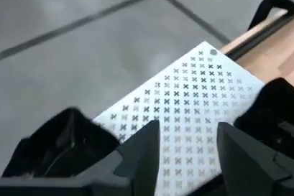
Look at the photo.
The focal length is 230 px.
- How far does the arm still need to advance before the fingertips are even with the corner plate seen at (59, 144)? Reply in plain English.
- 0.067 m from the fingertips.
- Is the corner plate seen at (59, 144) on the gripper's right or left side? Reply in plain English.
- For the corner plate seen at (59, 144), it's left.
